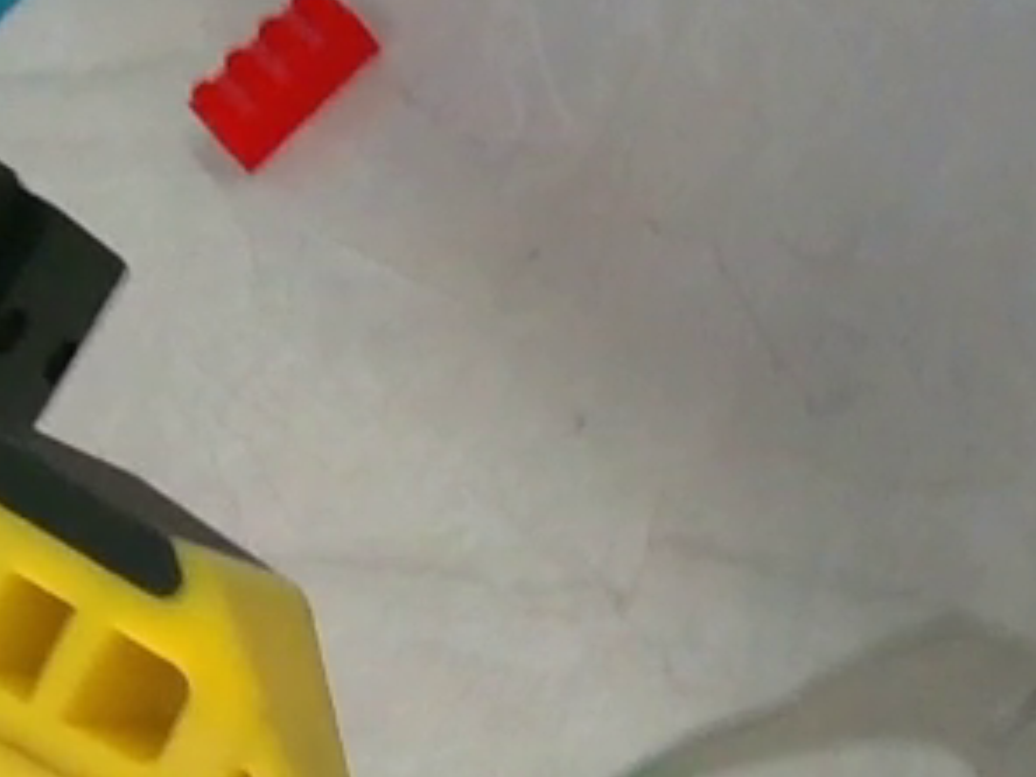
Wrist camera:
[request] Scanning sideways across the image, starting from which edge, right or left, would the red brick at pixel x=285, y=78 turn up sooner?
[reply] Left
[request] Compared with panning left, does panning the camera right carry less or more chance of the red brick at pixel x=285, y=78 blocking the middle of the view?
[reply] Less
